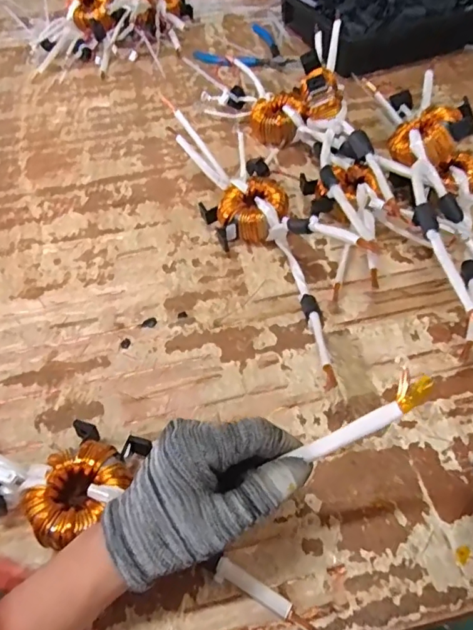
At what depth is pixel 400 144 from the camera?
1.676 feet

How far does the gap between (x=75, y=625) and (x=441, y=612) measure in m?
0.224

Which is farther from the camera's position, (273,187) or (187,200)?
(187,200)

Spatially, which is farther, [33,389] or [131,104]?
[131,104]

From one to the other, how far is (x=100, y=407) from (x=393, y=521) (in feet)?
0.797

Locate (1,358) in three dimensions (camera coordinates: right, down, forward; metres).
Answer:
(-0.212, 0.039, 0.442)

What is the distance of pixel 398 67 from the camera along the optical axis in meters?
0.716

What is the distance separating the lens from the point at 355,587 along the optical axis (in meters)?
0.324

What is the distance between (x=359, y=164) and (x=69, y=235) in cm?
32.3

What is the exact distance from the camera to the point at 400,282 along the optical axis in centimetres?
48.3

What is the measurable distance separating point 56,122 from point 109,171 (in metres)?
0.142

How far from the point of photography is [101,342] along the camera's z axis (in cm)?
45.0

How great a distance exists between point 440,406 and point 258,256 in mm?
225

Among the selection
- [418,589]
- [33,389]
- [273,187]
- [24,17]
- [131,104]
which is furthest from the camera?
[24,17]

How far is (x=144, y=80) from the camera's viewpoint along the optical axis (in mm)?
722

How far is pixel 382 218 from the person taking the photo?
51.2 centimetres

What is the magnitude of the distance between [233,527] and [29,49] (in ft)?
2.532

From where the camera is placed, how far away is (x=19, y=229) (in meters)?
0.541

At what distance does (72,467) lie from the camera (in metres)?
0.342

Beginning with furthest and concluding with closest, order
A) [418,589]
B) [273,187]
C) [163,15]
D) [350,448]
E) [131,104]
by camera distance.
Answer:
[163,15]
[131,104]
[273,187]
[350,448]
[418,589]

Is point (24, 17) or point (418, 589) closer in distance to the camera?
point (418, 589)

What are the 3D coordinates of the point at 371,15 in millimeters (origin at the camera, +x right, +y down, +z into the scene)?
(187, -414, 679)

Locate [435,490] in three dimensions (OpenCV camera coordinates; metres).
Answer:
(0.146, 0.128, 0.359)
